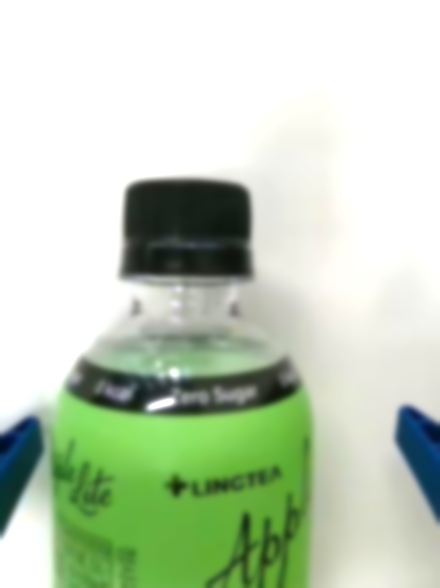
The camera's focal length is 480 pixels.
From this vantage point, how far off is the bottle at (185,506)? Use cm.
9.0
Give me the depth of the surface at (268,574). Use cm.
9.7
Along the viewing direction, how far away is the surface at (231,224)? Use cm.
10.6
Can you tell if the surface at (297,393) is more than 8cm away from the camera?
Yes
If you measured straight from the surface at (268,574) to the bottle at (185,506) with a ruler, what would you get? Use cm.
2.4
